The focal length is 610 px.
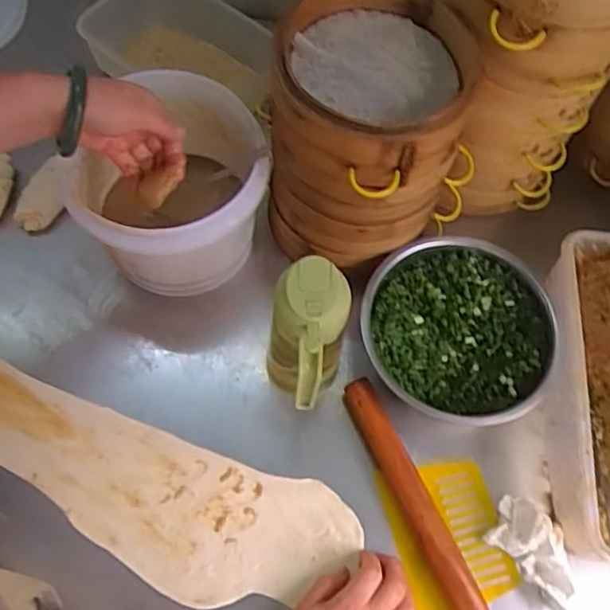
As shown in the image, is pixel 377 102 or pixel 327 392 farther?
pixel 327 392

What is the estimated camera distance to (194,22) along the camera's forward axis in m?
0.782

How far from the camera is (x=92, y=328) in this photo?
643mm

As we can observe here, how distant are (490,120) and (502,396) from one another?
26.8cm

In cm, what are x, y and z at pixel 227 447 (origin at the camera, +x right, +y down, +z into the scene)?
(-8.1, 14.8, 63.4)

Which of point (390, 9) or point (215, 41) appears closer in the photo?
point (390, 9)

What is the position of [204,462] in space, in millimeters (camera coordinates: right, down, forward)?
(-99, 154, 598)

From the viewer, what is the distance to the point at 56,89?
1.527 feet

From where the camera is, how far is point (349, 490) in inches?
24.27

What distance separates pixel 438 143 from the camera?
491mm

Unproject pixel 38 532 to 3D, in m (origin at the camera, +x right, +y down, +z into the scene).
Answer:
(-0.250, 0.213, 0.573)

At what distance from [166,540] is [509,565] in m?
0.323

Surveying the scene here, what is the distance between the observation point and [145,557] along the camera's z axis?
0.561 metres

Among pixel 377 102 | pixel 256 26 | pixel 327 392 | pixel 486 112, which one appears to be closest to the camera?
pixel 377 102

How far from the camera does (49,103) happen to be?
0.461 metres

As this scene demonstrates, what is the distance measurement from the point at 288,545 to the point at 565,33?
0.501m

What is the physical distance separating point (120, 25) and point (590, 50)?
590 millimetres

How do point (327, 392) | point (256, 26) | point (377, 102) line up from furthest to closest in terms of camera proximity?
1. point (256, 26)
2. point (327, 392)
3. point (377, 102)

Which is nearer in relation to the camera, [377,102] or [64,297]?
[377,102]

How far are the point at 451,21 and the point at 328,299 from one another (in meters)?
0.267

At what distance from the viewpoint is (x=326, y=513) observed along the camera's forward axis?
587 mm

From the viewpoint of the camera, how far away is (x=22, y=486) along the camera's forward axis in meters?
0.583

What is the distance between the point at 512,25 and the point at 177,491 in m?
0.506
